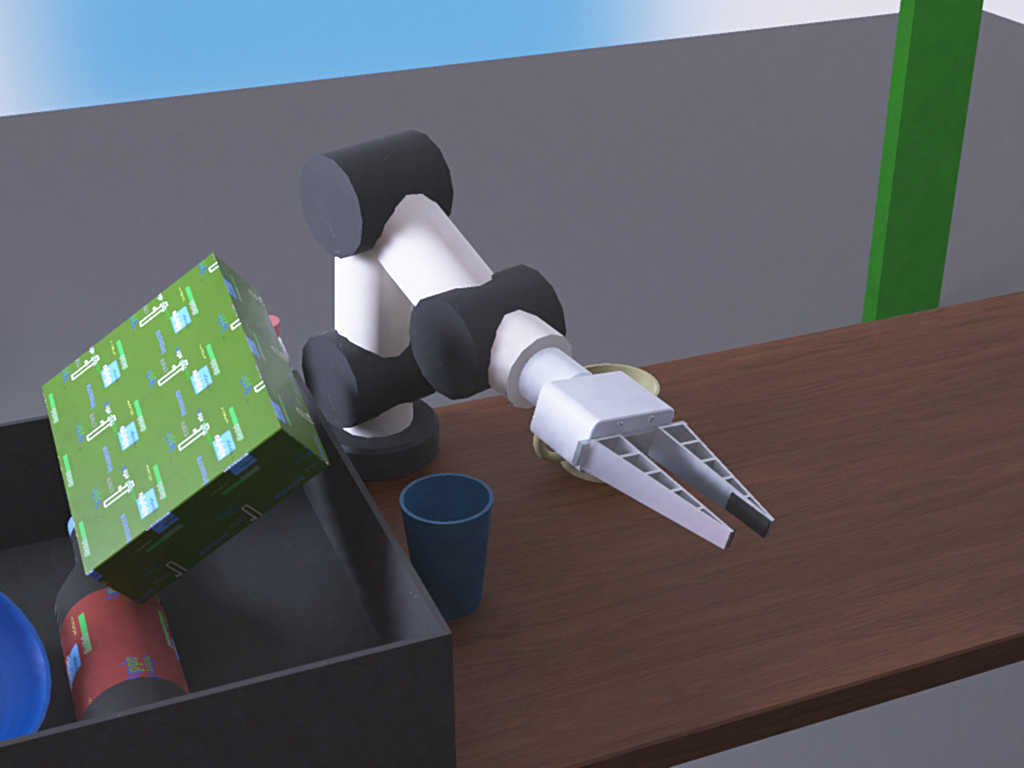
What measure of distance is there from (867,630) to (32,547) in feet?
2.283

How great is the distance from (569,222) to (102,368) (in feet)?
11.025

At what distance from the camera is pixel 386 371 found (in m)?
1.286

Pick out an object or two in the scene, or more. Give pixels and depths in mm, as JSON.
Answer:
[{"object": "cup", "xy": [449, 544], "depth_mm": 1098}]

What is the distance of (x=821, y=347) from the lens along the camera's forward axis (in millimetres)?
1562

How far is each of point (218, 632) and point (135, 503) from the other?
16.4 centimetres

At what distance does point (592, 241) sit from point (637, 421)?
10.493ft

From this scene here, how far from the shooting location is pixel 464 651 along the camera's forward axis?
1107 millimetres

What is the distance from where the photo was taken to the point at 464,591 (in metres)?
1.130

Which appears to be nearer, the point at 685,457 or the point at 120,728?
the point at 120,728

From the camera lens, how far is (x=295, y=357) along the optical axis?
3.603m

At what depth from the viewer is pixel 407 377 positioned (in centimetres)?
130.2

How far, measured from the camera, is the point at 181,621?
1137 millimetres

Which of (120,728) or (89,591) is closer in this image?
(120,728)

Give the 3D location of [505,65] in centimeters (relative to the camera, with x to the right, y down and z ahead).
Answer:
(-2.7, -130.9, 592.4)

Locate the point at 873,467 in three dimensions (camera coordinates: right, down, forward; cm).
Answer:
(33.6, 7.8, 134.2)

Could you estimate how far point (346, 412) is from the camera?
1.297 meters

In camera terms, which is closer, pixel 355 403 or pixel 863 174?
pixel 355 403
